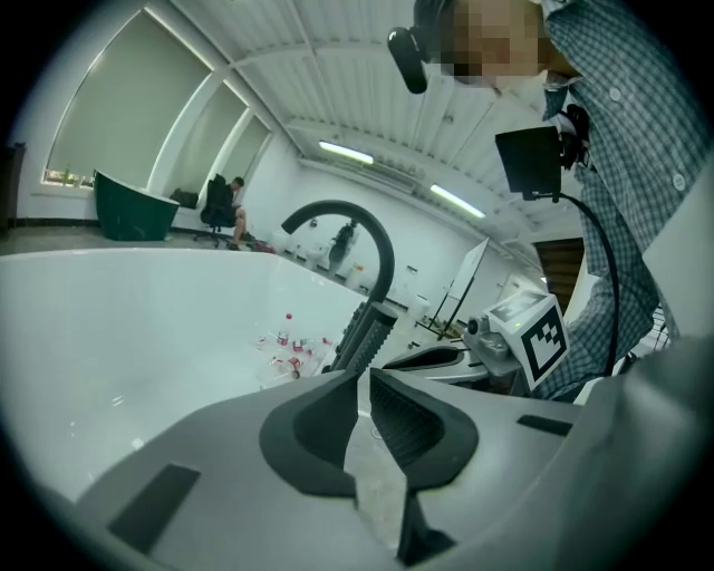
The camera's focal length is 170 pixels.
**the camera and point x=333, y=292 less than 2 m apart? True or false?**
true

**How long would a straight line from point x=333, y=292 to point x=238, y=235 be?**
2.82 m

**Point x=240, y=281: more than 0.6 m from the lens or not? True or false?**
true

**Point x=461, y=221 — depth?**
3.86 m

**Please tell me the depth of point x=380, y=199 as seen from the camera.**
4.29 m

